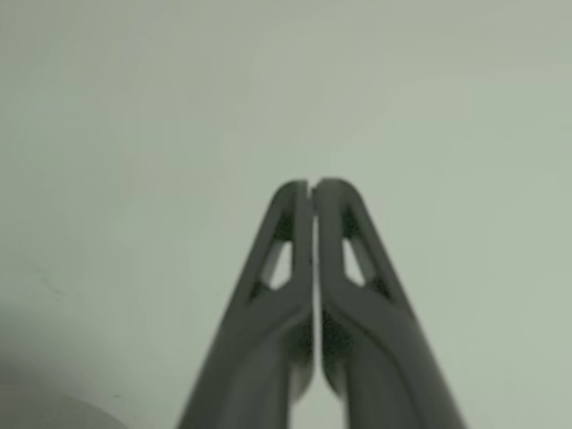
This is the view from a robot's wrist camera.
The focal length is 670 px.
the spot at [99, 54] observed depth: 587 millimeters
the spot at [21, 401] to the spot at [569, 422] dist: 662 millimeters
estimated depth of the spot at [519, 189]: 654 millimeters
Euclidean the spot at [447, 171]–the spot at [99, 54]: 347 millimeters
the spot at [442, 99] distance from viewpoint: 599 millimeters
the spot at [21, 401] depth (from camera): 712 millimeters
